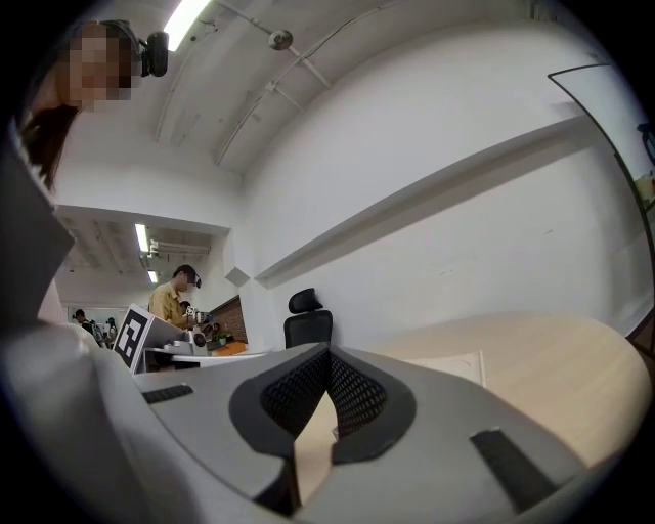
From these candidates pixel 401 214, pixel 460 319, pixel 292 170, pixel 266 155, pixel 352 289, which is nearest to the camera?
pixel 460 319

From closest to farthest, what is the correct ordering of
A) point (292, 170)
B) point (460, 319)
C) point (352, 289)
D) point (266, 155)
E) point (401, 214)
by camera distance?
point (460, 319), point (401, 214), point (352, 289), point (292, 170), point (266, 155)

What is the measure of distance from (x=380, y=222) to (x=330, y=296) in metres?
0.631

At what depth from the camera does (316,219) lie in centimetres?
104.5

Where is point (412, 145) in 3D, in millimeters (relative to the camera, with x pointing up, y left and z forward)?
(644, -470, 669)

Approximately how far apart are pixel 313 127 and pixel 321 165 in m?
0.521

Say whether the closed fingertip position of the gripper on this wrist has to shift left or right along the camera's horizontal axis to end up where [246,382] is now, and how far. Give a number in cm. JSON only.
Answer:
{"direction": "left", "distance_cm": 3.5}

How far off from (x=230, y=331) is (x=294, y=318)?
2.013 metres

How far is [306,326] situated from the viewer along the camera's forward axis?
1133 millimetres

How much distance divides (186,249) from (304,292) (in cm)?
334.8

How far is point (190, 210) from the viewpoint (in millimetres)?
1266

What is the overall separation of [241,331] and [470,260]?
2.821 m

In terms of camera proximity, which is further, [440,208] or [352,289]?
[352,289]

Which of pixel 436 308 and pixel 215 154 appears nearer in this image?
pixel 436 308

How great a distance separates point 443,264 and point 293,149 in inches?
61.41

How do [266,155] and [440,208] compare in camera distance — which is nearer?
[440,208]

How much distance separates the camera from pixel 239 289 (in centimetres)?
169.5

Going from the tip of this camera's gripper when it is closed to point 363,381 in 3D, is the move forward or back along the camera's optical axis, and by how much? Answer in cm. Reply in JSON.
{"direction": "back", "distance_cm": 3.5}

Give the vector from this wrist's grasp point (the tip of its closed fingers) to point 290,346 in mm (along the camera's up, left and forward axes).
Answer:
(-634, 300, 1050)

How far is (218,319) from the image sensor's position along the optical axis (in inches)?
108.83

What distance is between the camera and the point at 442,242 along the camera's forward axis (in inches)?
28.07

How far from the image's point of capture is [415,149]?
0.665 m

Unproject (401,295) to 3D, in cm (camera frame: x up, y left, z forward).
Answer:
(-19.0, -42.8, 83.5)

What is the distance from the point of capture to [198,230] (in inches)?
55.95

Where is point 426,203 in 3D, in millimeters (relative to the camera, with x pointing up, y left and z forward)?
(339, -562, 763)

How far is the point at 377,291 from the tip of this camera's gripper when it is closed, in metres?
0.888

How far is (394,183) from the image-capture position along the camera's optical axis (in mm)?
737
